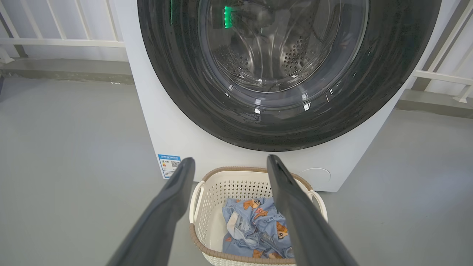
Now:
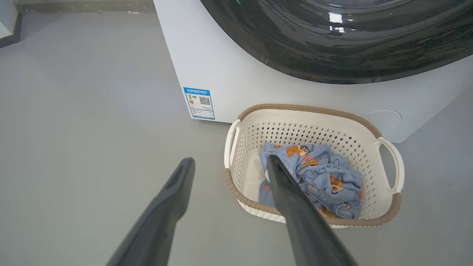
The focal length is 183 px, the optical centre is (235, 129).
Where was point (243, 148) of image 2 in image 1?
[208, 205]
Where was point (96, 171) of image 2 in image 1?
[65, 235]
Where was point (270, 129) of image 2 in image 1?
[231, 186]
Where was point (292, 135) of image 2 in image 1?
[250, 190]
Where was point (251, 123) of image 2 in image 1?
[214, 182]
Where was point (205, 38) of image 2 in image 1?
[177, 120]
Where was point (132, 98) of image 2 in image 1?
[107, 161]
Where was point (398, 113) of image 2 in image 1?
[326, 169]
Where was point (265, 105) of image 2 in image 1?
[225, 168]
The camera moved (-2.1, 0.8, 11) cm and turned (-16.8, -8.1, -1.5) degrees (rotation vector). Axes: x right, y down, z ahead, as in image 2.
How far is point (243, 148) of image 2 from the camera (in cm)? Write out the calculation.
Match in image 1: (208, 205)
Lens distortion: small
With the camera's turn undone = (208, 205) rotated by (16.8, 8.1, 1.5) degrees = (234, 147)
Shift in x = 234 - 243 = -9 px, too small to triangulate
Depth by eye ≈ 40.7 cm
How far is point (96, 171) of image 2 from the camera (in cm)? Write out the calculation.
Match in image 1: (65, 235)
Lens distortion: too large to triangulate
Depth by eye ≈ 44.9 cm
